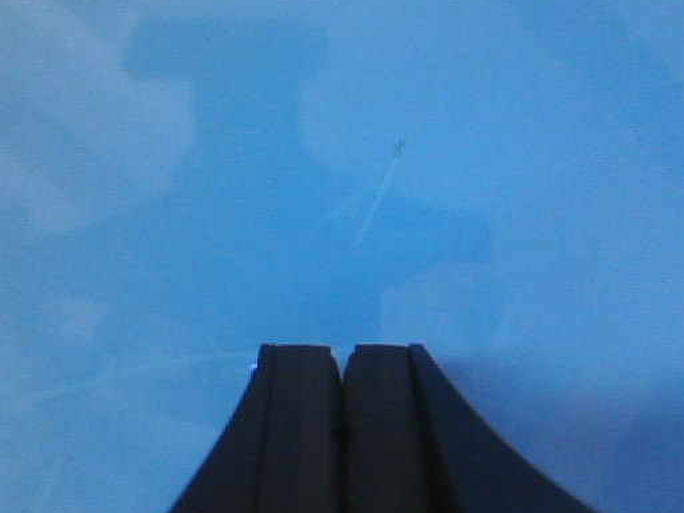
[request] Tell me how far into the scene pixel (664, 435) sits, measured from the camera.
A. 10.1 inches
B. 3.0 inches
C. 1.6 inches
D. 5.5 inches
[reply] D
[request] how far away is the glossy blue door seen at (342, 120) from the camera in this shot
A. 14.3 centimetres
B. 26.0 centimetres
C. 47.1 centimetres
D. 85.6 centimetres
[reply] A
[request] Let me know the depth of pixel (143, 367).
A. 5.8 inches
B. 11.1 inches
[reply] A
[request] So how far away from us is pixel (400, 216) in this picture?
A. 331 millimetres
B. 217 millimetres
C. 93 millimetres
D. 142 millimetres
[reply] D
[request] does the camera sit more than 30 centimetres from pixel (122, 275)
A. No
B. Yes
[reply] A
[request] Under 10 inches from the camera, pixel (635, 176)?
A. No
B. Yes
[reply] B
